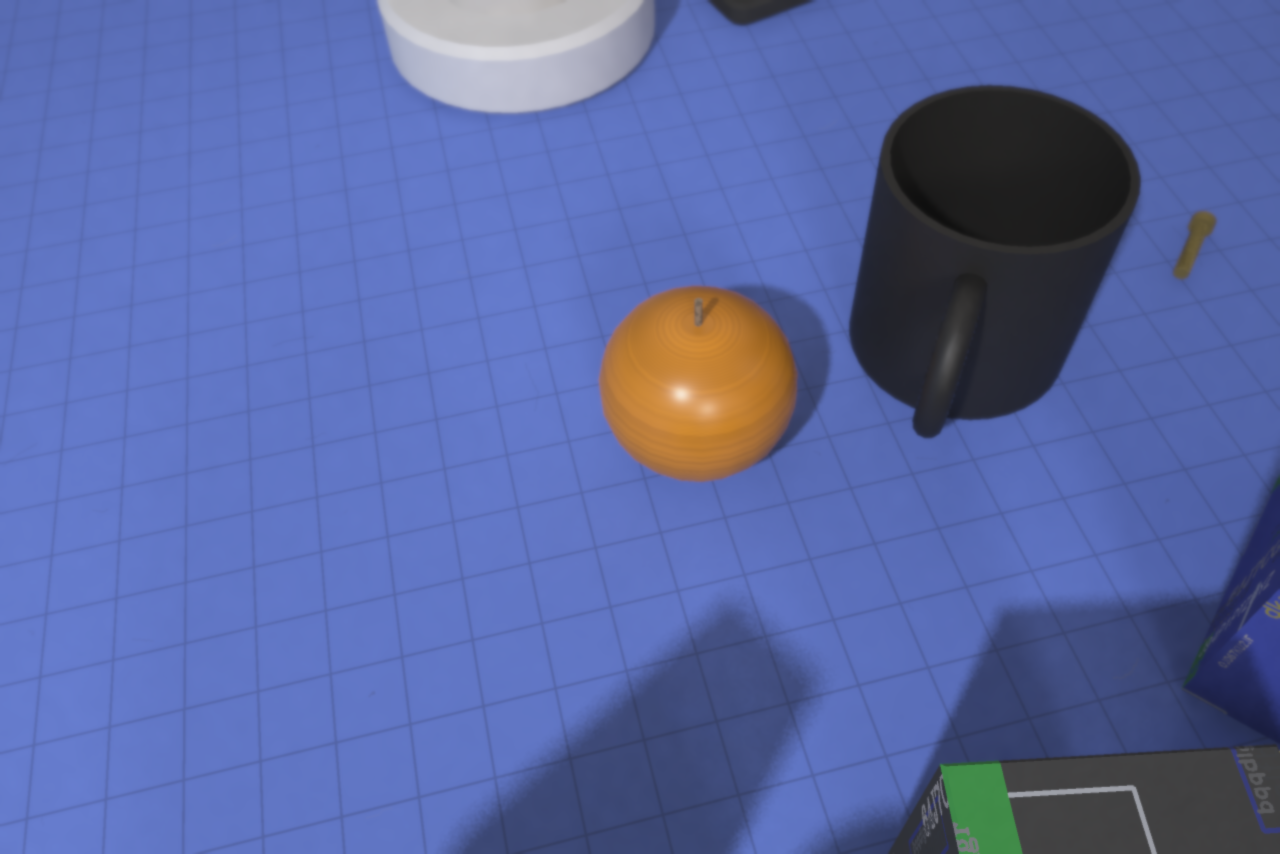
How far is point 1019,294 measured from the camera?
1.059ft

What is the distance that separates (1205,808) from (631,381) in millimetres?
189

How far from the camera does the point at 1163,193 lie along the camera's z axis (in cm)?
43.9

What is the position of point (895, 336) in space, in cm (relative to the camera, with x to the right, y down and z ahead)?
(8.7, -3.1, 36.1)

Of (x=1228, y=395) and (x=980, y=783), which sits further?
(x=1228, y=395)

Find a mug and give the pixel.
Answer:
[997,195]

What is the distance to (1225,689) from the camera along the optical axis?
302 mm

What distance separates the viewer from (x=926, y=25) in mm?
512

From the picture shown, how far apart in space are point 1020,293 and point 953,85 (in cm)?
20.1

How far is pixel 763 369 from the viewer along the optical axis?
326 mm

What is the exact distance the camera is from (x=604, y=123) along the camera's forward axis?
0.478 m

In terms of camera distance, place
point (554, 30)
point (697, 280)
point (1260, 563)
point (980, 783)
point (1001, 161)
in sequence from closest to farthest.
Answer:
point (980, 783)
point (1260, 563)
point (1001, 161)
point (697, 280)
point (554, 30)

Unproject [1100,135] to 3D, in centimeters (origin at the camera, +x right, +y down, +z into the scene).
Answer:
(14.8, -9.4, 34.2)

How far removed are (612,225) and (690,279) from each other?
0.147ft

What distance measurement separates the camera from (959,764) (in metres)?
0.207

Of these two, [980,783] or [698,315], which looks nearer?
[980,783]

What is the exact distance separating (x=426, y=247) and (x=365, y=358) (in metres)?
0.061

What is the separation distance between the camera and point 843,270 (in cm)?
42.0
